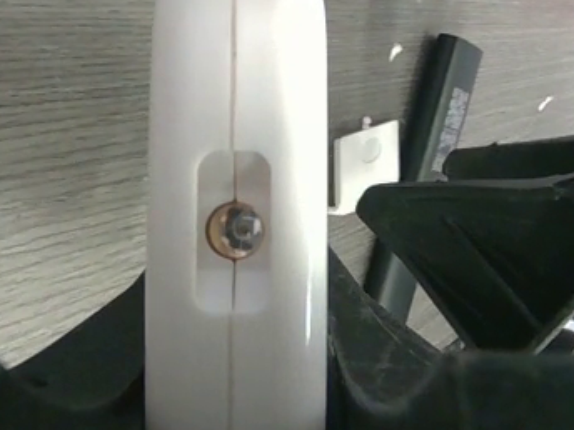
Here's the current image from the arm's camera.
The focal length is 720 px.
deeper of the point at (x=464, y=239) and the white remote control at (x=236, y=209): the point at (x=464, y=239)
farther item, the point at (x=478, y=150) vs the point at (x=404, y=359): the point at (x=478, y=150)
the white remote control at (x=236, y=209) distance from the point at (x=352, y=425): 2.4cm
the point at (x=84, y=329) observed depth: 9.3cm
